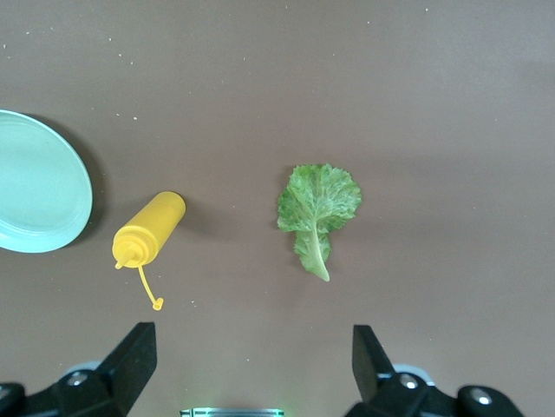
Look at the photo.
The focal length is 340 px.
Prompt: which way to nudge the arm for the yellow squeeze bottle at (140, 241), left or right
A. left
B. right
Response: A.

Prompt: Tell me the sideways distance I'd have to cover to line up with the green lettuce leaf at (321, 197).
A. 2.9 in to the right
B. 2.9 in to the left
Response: A.

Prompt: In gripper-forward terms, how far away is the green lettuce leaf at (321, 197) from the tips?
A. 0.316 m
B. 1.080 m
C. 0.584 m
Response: A.

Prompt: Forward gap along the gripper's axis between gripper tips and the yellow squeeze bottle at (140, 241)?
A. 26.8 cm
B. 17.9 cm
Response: B.

